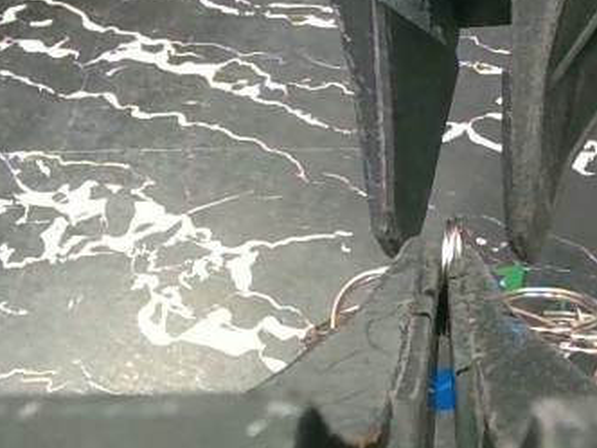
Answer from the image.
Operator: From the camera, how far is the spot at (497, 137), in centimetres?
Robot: Approximately 37 cm.
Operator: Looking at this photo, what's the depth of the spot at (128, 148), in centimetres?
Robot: Approximately 38 cm.
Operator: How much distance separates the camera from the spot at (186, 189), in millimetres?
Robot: Approximately 366 mm.
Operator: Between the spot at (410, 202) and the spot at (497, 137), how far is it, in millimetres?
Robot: Approximately 206 mm.
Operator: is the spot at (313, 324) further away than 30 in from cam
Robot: No.
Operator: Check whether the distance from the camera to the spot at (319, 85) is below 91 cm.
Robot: Yes.
